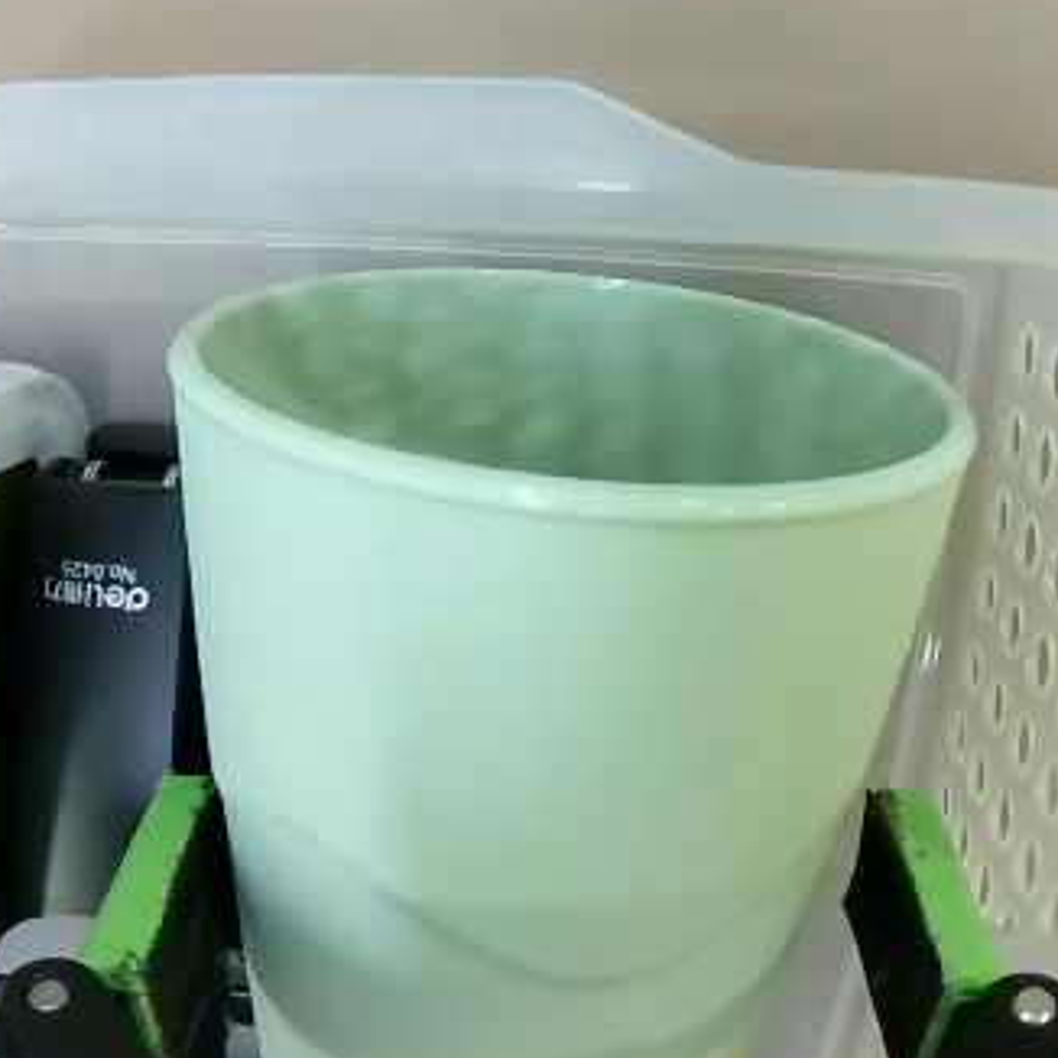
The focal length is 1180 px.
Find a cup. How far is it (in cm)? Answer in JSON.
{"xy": [572, 624], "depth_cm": 8.5}
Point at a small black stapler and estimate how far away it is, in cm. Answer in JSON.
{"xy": [102, 624], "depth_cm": 14.8}
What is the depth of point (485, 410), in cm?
12.5
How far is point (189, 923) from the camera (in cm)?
11.1
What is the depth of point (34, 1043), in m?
0.085
